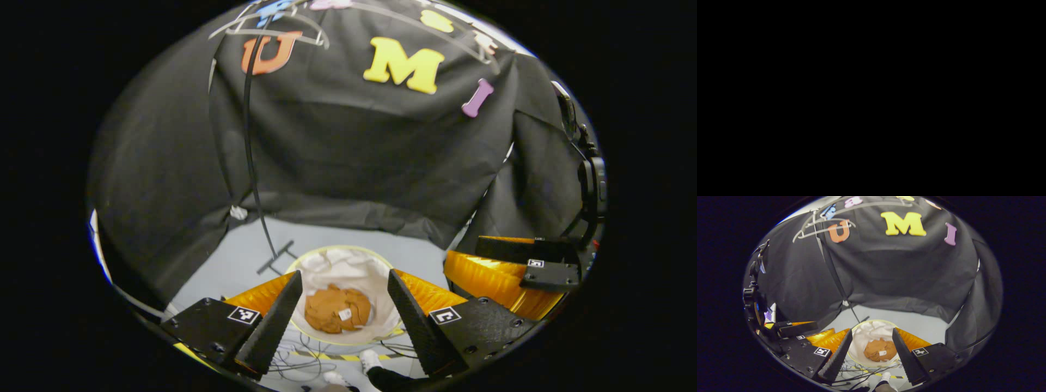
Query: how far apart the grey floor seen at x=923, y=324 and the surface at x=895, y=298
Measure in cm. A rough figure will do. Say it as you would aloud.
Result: Forty-nine centimetres.
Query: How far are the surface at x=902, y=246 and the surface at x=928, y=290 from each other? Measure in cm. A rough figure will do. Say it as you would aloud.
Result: Fifty-eight centimetres.
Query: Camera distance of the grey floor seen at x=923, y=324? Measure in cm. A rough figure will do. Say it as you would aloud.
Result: Eighty-two centimetres.
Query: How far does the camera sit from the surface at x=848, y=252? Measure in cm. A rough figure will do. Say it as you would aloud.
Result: Seventy-four centimetres.
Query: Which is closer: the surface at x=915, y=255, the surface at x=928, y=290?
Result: The surface at x=915, y=255.
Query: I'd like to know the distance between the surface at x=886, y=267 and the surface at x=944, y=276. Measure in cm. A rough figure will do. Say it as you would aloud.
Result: Sixty centimetres.
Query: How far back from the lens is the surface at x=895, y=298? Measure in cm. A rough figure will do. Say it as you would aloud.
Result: One hundred four centimetres.
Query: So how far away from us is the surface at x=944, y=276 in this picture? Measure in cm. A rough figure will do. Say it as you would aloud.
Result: Sixty-two centimetres.
